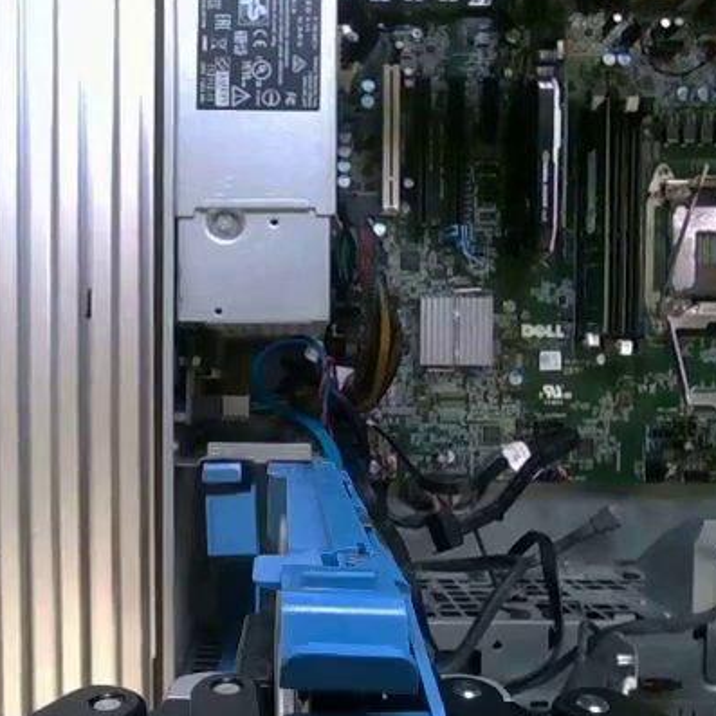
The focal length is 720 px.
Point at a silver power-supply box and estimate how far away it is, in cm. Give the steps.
Position in the image: (255, 38)
Opposite edges: (175, 156), (336, 156)
Span in pixels = 336 − 175 = 161 px
True span ≈ 6.5 cm
Depth = focal length × true span ÷ span in pixels = 720 × 6.5 ÷ 161 = 29.1 cm
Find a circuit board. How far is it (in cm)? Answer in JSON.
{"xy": [596, 367], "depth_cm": 43.2}
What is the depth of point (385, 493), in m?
0.44
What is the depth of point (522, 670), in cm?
35.9
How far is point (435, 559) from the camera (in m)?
0.44
